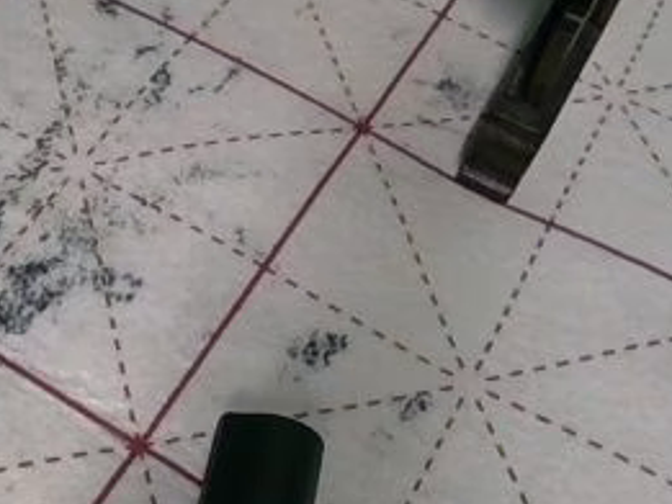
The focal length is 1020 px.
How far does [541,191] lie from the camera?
0.254 meters

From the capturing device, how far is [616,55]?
287 mm

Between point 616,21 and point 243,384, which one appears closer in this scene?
point 243,384

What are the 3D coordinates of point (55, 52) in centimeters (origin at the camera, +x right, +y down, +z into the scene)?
(-7.1, -5.1, 25.0)

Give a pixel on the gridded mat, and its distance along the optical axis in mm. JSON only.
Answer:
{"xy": [196, 37], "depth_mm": 262}

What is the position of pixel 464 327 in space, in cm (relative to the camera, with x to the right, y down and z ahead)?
(2.7, 1.6, 22.6)

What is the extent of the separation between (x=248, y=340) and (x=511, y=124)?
0.078 metres

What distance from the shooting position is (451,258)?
0.237 m

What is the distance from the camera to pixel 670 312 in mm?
239

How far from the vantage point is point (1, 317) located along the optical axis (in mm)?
205

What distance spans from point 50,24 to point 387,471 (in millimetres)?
141

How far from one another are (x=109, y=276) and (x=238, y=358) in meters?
0.034

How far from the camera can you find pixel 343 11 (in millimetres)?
277

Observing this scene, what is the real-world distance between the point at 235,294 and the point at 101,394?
1.48 inches

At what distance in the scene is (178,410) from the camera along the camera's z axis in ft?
0.662

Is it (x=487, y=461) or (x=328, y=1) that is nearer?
(x=487, y=461)

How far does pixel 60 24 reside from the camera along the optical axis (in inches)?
10.04

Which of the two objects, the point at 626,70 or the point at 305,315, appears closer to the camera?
the point at 305,315
